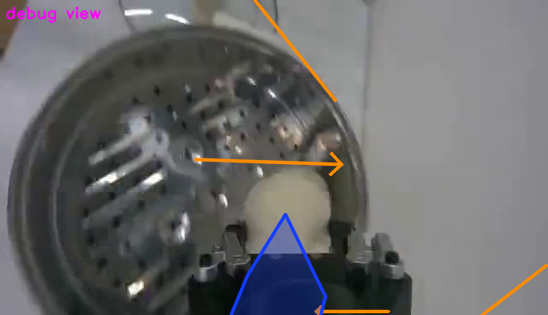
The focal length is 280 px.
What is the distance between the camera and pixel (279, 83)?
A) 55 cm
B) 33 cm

B

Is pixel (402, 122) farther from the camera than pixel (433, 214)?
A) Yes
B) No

A

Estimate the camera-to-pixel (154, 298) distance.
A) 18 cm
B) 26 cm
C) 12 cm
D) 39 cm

B

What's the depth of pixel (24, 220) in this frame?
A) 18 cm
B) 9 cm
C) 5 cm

A

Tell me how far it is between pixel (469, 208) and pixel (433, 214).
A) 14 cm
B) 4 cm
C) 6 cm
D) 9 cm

C

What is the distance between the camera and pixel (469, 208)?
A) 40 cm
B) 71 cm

A

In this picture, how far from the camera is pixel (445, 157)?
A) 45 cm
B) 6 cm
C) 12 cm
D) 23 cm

A

